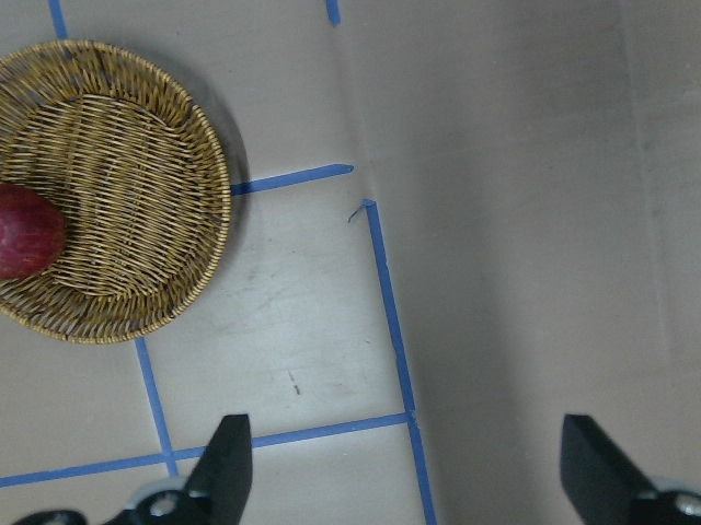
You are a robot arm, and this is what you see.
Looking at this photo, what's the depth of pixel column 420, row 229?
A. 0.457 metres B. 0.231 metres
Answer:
A
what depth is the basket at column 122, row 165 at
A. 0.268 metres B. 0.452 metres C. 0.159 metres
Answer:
B
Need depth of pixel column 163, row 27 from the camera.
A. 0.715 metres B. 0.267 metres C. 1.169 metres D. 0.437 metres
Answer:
D
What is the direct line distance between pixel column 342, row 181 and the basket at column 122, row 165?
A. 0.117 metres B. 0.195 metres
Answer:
B
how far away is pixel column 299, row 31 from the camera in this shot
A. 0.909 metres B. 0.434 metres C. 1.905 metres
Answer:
B
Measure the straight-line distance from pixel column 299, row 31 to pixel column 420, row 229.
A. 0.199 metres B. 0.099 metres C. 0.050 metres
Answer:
A
